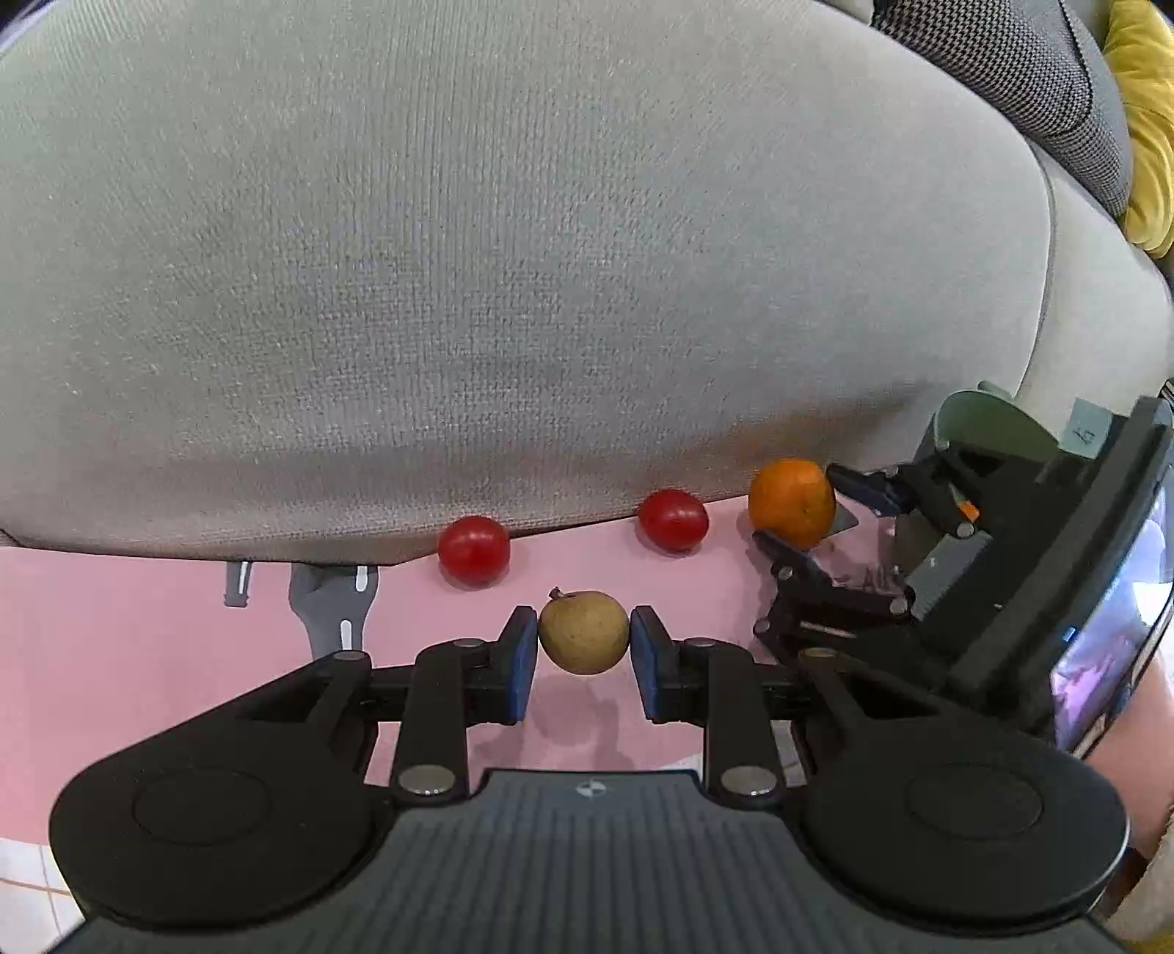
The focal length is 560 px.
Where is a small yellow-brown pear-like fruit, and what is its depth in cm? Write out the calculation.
Pixel: (584, 632)
Endpoints: (580, 675), (586, 590)
Span in the image = √((586 - 580)² + (675 - 590)²) = 85 px
True span ≈ 2.3 cm
Depth = focal length · true span / span in the image = 560 · 2.3 / 85 = 15.2 cm
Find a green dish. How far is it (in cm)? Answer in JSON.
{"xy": [991, 423], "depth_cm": 29.1}
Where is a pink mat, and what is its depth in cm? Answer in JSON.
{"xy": [147, 646], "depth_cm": 16.3}
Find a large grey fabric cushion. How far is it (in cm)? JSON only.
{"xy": [514, 257], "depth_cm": 18.8}
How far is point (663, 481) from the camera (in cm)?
27.1
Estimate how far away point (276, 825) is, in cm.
4.7
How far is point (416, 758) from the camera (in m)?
0.066
